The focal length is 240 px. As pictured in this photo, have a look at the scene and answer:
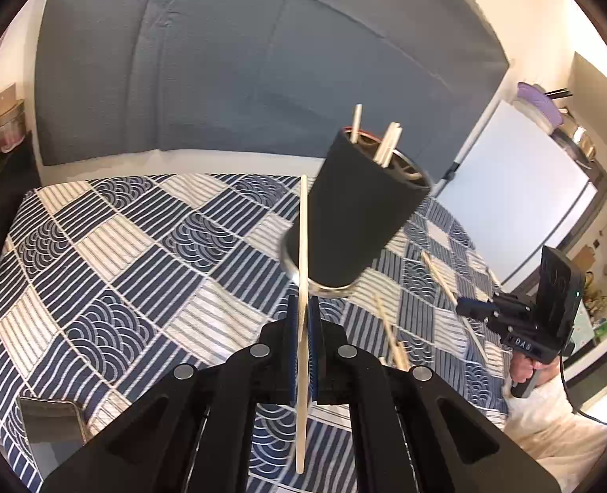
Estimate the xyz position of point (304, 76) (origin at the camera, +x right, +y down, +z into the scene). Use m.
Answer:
(0.003, -0.288, 0.341)

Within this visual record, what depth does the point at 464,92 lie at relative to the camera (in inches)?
19.46

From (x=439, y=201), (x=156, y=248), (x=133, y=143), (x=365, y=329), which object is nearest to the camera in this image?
(x=156, y=248)

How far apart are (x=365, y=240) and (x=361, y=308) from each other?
4.09 inches

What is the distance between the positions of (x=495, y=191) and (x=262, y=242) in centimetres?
88.6

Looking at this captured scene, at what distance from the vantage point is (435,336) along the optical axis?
0.993ft

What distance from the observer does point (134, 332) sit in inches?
6.55

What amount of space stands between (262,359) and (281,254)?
0.222 meters

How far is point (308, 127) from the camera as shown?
43.3 cm

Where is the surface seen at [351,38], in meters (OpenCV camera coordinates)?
(0.085, -0.359, 0.301)

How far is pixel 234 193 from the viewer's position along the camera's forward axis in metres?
0.342

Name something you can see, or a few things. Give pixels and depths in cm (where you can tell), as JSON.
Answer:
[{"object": "blue patterned bedspread", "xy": [124, 263], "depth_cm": 20.2}, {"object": "phone", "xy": [52, 421]}, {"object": "chopstick", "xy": [302, 239]}, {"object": "black cup", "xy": [365, 219], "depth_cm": 20.9}]

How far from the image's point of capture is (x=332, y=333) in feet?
0.312

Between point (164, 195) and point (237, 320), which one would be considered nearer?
point (237, 320)

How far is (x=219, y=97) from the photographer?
1.028 feet

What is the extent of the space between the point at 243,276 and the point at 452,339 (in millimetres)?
323

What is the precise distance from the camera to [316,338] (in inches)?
3.52

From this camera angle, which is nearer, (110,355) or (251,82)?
(110,355)
